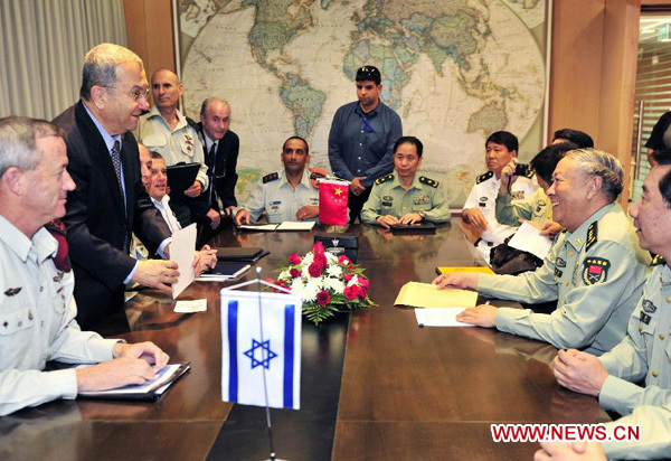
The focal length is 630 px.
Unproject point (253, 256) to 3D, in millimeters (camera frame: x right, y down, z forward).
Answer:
(-426, 136, 3277)

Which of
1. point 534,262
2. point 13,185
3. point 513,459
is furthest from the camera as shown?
point 534,262

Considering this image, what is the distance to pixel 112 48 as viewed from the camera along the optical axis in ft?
8.25

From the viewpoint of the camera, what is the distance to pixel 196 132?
4953 mm

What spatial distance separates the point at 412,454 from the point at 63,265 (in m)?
1.20

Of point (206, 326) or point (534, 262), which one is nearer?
point (206, 326)

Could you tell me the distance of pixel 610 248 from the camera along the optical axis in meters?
2.24

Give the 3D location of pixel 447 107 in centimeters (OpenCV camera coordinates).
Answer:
(112, -123, 633)

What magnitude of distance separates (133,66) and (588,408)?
2050 mm

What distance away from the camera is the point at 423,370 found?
181 cm

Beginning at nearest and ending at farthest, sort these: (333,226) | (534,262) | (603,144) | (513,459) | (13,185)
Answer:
(513,459) → (13,185) → (534,262) → (333,226) → (603,144)

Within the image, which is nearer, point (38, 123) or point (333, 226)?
point (38, 123)

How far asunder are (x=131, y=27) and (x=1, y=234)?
511 cm

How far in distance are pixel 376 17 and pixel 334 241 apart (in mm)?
3793

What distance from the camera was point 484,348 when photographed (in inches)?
78.4

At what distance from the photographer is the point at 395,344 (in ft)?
6.70

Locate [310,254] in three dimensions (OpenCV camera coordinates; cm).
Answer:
(-10, 9, 248)

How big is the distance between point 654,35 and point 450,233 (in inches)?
141

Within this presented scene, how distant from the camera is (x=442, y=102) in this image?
633 cm

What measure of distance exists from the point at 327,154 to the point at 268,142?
2.01 ft

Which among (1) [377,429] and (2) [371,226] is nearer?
(1) [377,429]

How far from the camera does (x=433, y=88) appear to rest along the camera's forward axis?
631 centimetres

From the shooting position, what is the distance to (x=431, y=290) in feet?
8.64
